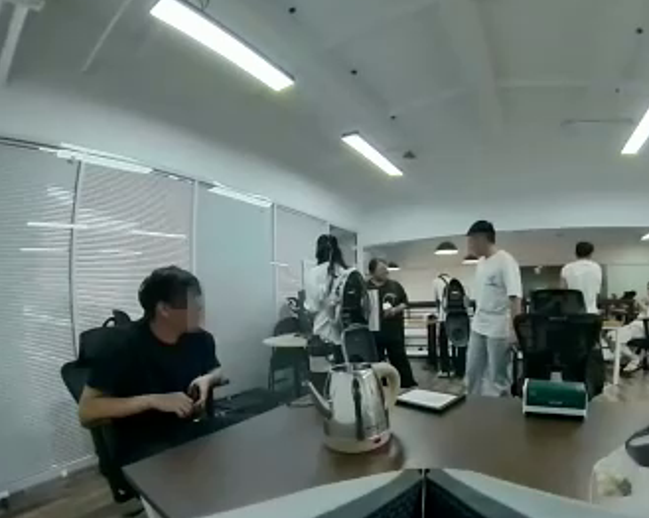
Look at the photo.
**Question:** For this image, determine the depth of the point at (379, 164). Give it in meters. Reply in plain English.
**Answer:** The camera is separated from the point at (379, 164) by 3.93 m.

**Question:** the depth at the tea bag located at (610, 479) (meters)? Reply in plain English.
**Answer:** The estimated depth of the tea bag located at (610, 479) from the camera is 0.12 m.

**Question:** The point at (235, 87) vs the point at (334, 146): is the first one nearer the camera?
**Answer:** yes

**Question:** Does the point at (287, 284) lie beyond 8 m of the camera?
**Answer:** no

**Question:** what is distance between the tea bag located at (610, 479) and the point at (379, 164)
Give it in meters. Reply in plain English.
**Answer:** Measured in 3D, the distance from the tea bag located at (610, 479) to the point at (379, 164) is 4.10 m.

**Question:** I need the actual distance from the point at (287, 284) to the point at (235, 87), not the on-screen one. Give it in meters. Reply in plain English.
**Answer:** Going straight from the point at (287, 284) to the point at (235, 87) covers 2.45 m.

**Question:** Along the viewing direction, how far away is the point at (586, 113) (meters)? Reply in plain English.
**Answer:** From the viewpoint of this photo, the point at (586, 113) is 3.08 m away.

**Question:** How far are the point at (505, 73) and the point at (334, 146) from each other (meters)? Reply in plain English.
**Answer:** Measured point to point, the point at (505, 73) and the point at (334, 146) are 2.67 m apart.

